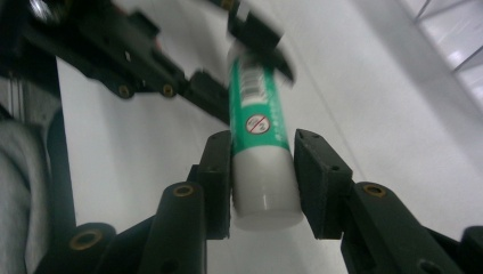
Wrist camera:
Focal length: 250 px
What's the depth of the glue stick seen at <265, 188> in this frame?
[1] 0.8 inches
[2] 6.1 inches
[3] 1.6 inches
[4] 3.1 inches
4
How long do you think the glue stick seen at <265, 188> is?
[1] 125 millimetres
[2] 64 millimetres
2
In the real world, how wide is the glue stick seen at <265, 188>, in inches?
0.8 inches
